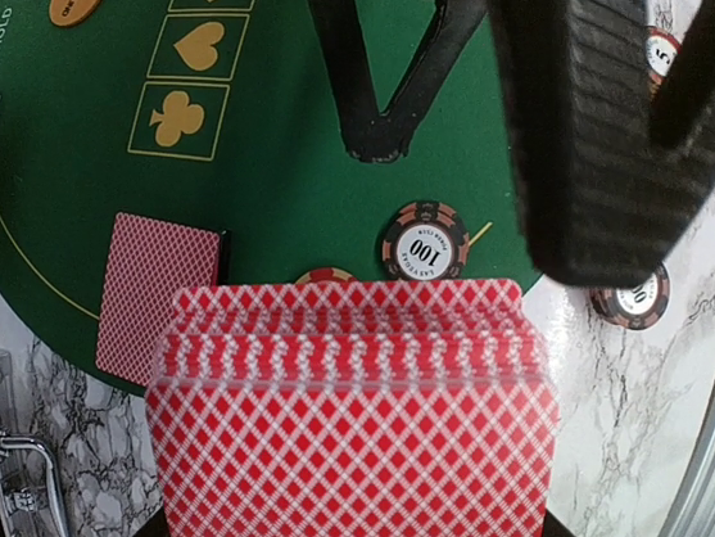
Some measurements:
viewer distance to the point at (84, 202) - 0.218 metres
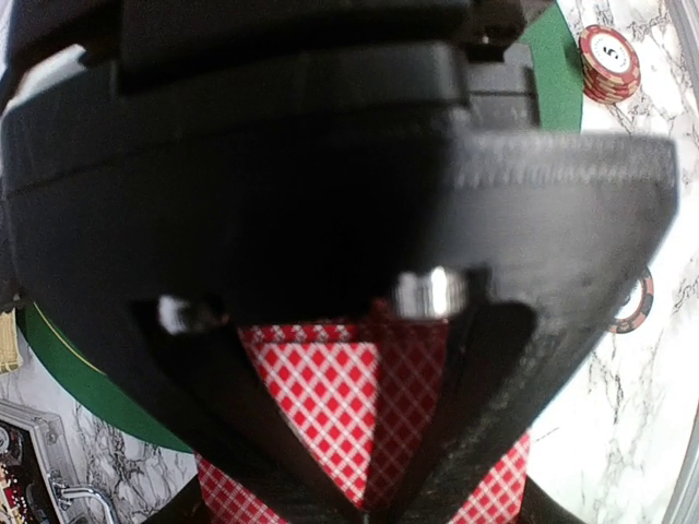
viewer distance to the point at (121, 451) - 0.201 metres
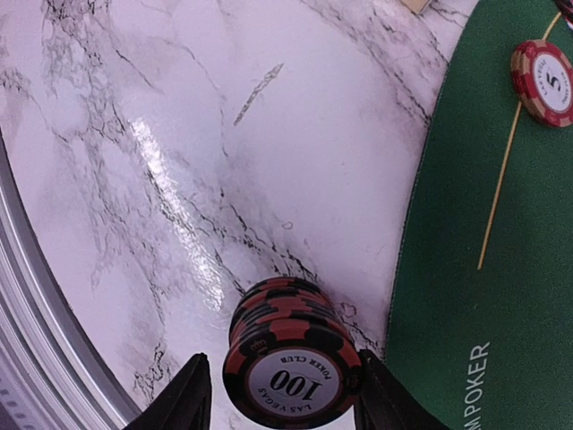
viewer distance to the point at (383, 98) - 0.104 metres
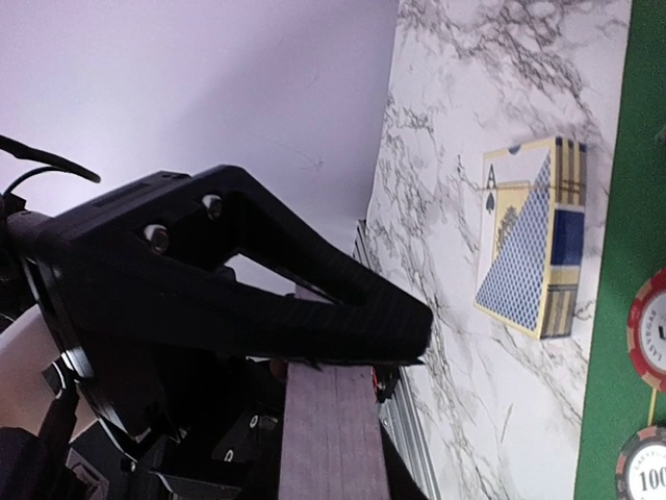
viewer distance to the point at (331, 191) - 0.600 metres
